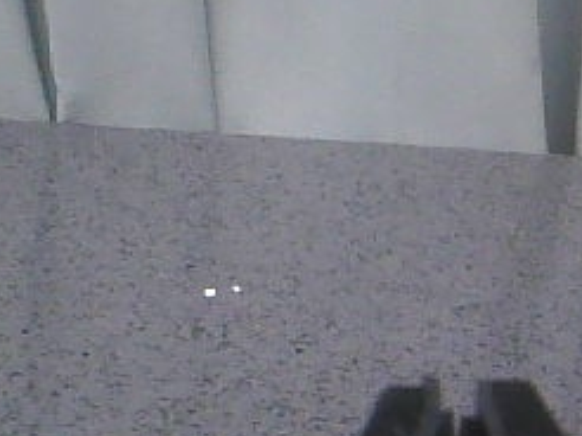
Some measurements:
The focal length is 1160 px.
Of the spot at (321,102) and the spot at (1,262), the spot at (321,102) is higher.
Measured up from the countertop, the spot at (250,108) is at 0.6in.
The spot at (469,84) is 1.5in above the countertop.
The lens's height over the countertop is 10.0in.
